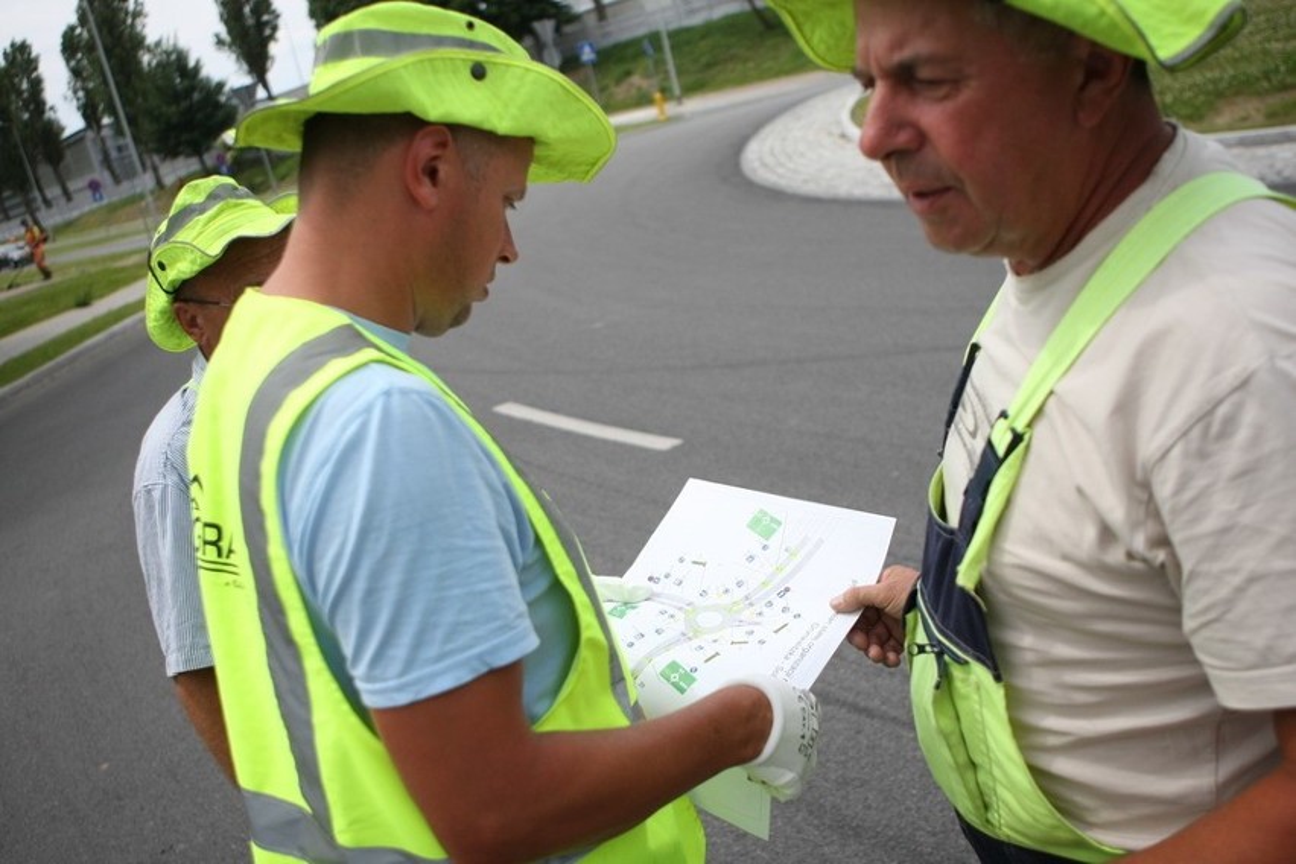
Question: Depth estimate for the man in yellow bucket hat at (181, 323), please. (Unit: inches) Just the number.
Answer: 111.7

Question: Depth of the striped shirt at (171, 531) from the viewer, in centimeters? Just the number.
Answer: 244.1

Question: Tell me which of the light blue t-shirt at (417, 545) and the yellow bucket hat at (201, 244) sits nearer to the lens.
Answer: light blue t-shirt

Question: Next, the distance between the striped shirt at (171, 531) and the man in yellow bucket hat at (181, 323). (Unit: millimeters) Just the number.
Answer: 509

